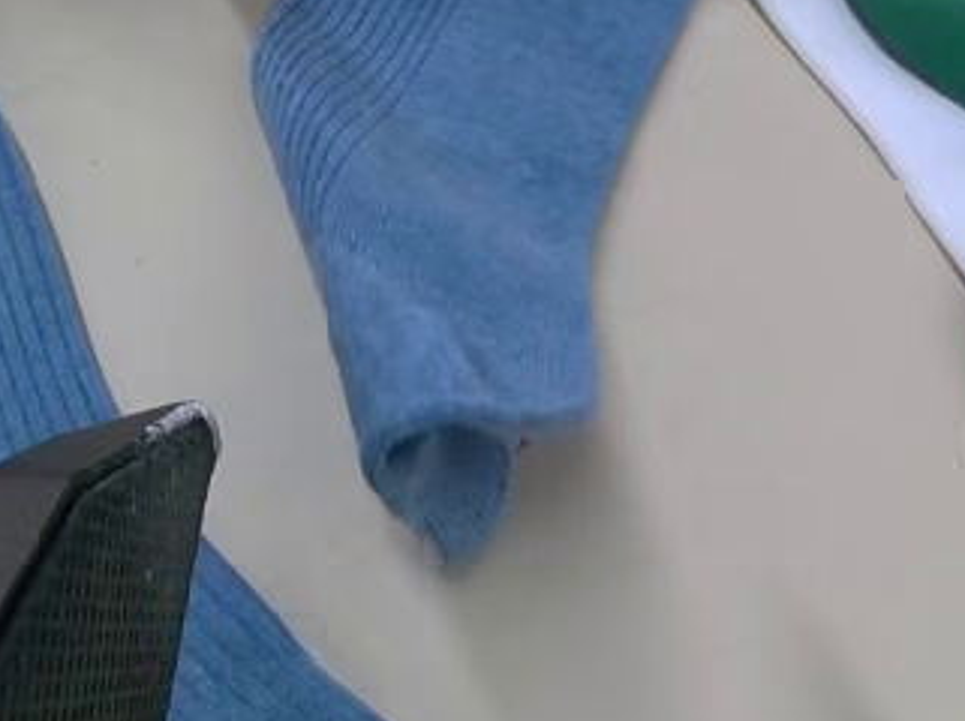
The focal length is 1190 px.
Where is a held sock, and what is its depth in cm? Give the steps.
Pixel: (476, 115)
Endpoints: (254, 66), (624, 159)
Size in pixels = √((624 − 254)² + (159 − 66)²) = 382 px
Actual size ≈ 7.3 cm
Depth = focal length × actual size / size in pixels = 1190 × 7.3 / 382 = 22.7 cm
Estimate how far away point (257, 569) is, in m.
0.176
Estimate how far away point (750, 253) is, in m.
0.226
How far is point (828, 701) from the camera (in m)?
0.180
